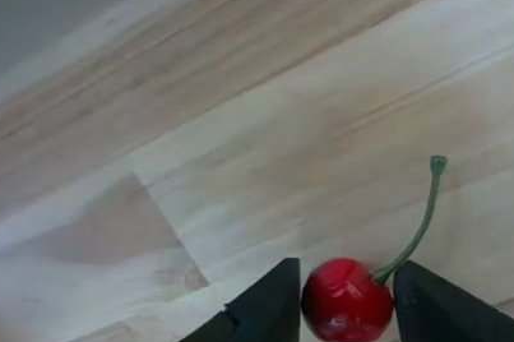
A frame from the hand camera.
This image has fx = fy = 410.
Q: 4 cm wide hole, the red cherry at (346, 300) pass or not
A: Yep.
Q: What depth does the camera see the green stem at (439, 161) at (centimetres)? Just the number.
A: 10.0
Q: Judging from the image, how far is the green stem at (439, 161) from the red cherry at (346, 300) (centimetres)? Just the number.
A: 4.1
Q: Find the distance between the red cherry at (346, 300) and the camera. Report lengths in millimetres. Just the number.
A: 101
